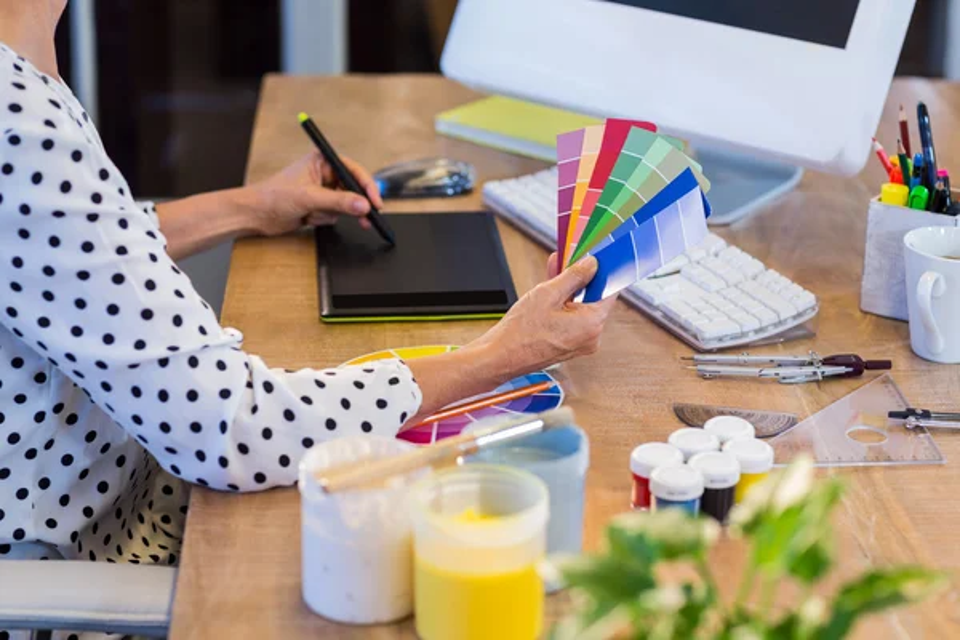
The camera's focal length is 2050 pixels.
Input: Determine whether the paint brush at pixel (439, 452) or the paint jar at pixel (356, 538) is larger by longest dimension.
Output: the paint brush
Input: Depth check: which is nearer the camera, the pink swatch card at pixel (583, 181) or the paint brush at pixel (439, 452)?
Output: the paint brush
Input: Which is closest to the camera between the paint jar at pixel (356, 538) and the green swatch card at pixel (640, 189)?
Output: the paint jar
